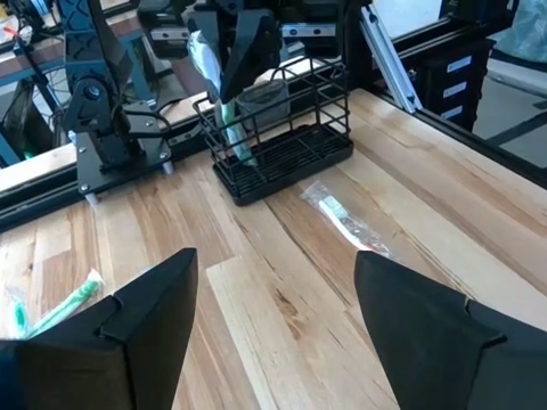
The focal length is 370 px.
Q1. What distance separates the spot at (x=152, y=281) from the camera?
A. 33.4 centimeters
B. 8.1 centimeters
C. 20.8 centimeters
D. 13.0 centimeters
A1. B. 8.1 centimeters

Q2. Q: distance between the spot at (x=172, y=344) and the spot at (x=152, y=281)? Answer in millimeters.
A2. 16 millimeters.

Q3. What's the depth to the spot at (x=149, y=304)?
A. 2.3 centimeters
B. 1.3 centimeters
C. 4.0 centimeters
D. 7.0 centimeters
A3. D. 7.0 centimeters

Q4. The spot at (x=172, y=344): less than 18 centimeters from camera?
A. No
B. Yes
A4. B. Yes

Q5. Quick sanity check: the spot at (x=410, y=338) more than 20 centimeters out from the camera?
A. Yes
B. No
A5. B. No

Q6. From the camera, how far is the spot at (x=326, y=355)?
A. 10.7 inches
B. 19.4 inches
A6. A. 10.7 inches

